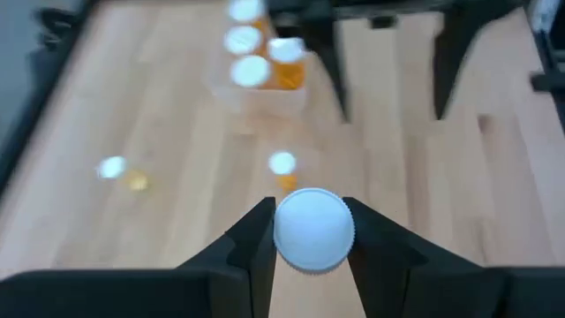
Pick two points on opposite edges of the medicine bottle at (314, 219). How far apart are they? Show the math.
Real size: about 2.6 cm
Endpoints: (314, 187), (314, 274)
Size in the image = 274 - 187 = 87 px
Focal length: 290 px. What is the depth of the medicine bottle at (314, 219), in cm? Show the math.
Distance = focal length * real size / size in the image = 290 * 2.6 / 87 = 8.7 cm
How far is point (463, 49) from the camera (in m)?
0.184
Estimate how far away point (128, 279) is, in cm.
3.5
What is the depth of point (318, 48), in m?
0.200
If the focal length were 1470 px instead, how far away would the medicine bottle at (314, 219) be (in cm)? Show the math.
Distance = focal length * real size / size in the image = 1470 * 2.6 / 87 = 43.9 cm
